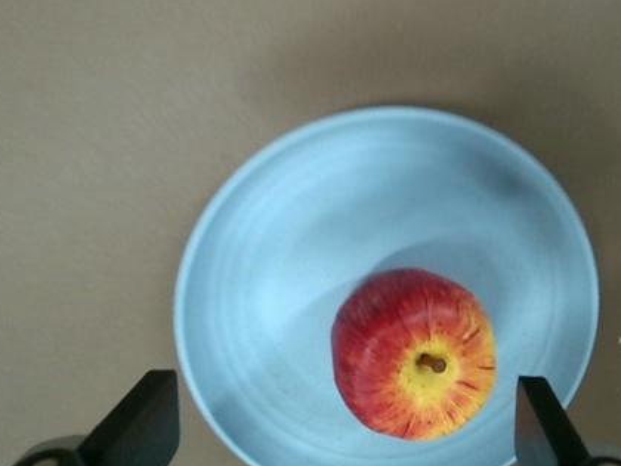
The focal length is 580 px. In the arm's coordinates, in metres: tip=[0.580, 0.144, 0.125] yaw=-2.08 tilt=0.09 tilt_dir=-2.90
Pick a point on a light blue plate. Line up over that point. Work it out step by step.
Light blue plate: pixel (371, 190)
Going straight down, the gripper lands at: (348, 310)
Error right in the image ≈ 0.013 m
Error up in the image ≈ 0.045 m
Image right, in the arm's axes = (cos(yaw), sin(yaw)) = (cos(-2.08), sin(-2.08)) = (-0.487, -0.873)
Image up, in the arm's axes = (-sin(yaw), cos(yaw)) = (0.873, -0.487)
Move = error right × image right + error up × image up = 0.013 × (-0.487, -0.873) + 0.045 × (0.873, -0.487) = (0.033, -0.033) m
New position = tip + move = (0.580, 0.144) + (0.033, -0.033) = (0.613, 0.111) m
Distance to move = √(0.033² + (-0.033)²) = 0.047 m
Lined up before moving (within 0.02 m)? 0.047 ≥ 0.02, so no
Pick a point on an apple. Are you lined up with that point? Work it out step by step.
Apple: pixel (411, 333)
Going straight down, the gripper lands at: (348, 310)
Error right in the image ≈ 0.026 m
Error up in the image ≈ -0.005 m
Image right, in the arm's axes = (cos(yaw), sin(yaw)) = (cos(-2.08), sin(-2.08)) = (-0.487, -0.873)
Image up, in the arm's axes = (-sin(yaw), cos(yaw)) = (0.873, -0.487)
Move = error right × image right + error up × image up = 0.026 × (-0.487, -0.873) + (-0.005) × (0.873, -0.487) = (-0.017, -0.020) m
New position = tip + move = (0.580, 0.144) + (-0.017, -0.020) = (0.563, 0.124) m
Distance to move = √((-0.017)² + (-0.020)²) = 0.026 m
Lined up (within 0.02 m)? 0.026 ≥ 0.02, so no
